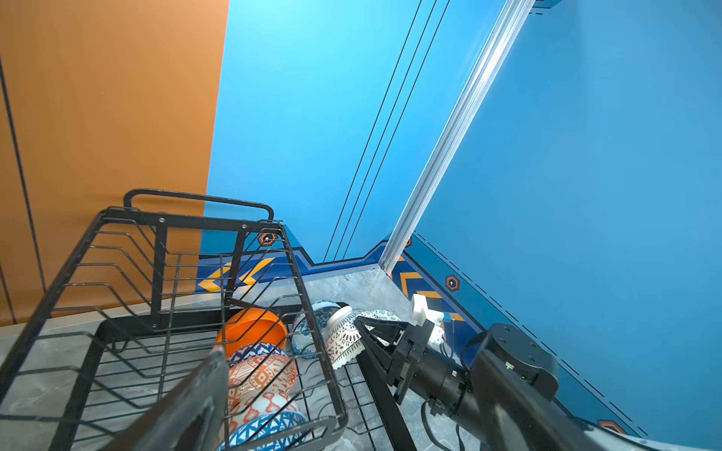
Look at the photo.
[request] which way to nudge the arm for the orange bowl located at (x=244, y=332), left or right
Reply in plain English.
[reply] Left, I think.
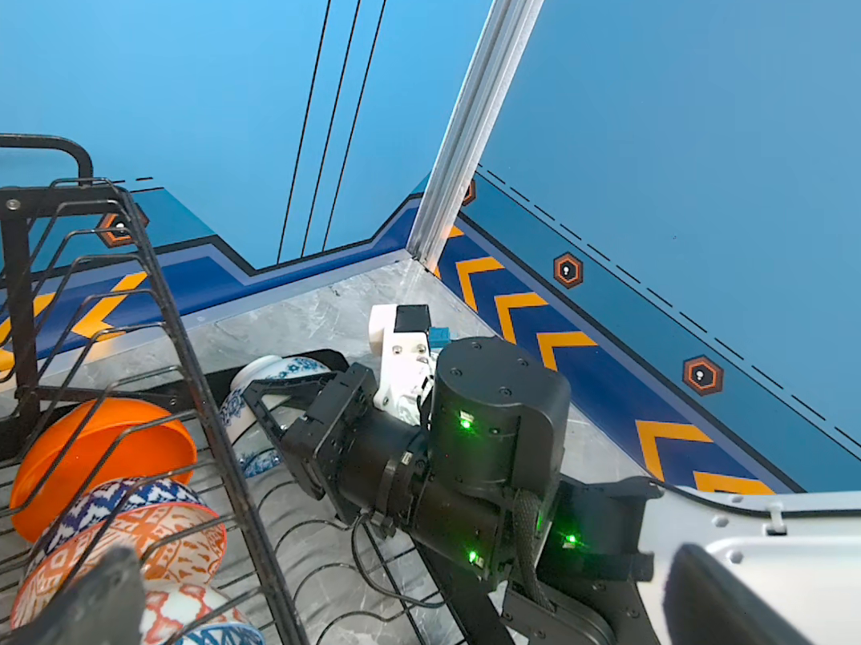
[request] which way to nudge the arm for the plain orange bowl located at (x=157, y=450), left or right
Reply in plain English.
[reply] Left, I think.
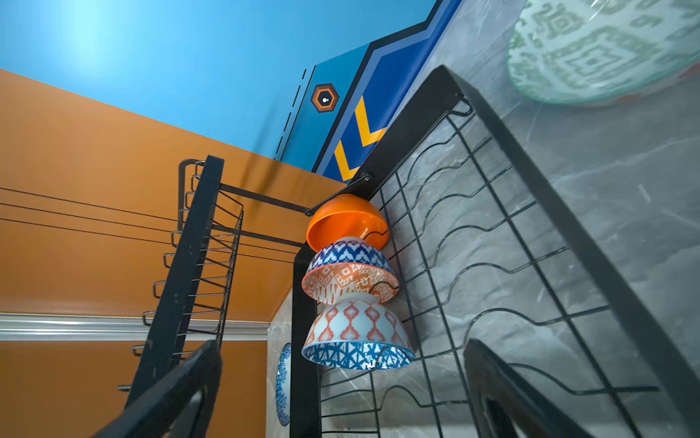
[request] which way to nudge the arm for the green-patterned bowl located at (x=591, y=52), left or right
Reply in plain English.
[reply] Right, I think.
